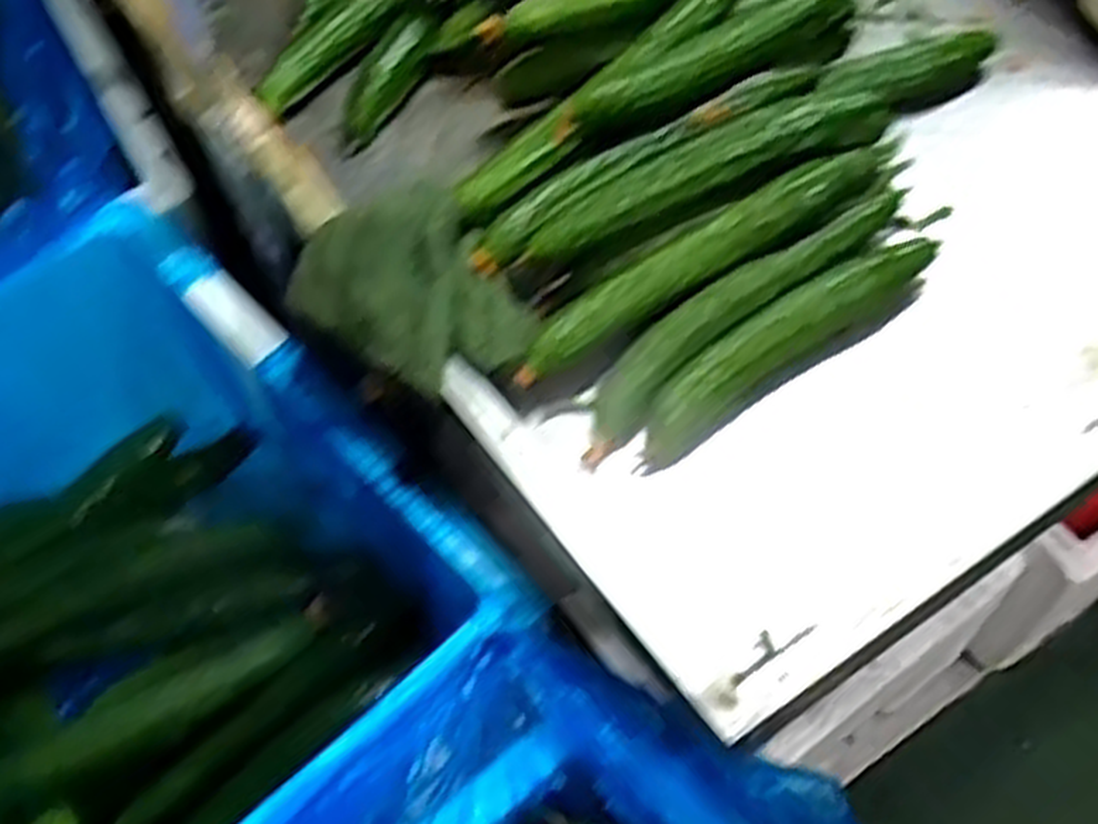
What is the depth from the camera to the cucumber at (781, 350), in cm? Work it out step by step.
Opposite edges: (641, 456), (935, 240)
Actual size across the view ≈ 20.6 cm
Size in pixels = sqrt((935 - 641)^2 + (456 - 240)^2) = 365 px
Focal length ≈ 1120 px
Distance from the camera = focal length * actual size / size in pixels = 1120 * 20.6 / 365 = 63.2 cm
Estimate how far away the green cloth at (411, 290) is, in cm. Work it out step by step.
Opposite edges: (371, 201), (492, 371)
Actual size across the view ≈ 11.8 cm
Size in pixels = sqrt((492 - 371)^2 + (371 - 201)^2) = 209 px
Distance from the camera = focal length * actual size / size in pixels = 1120 * 11.8 / 209 = 63.2 cm
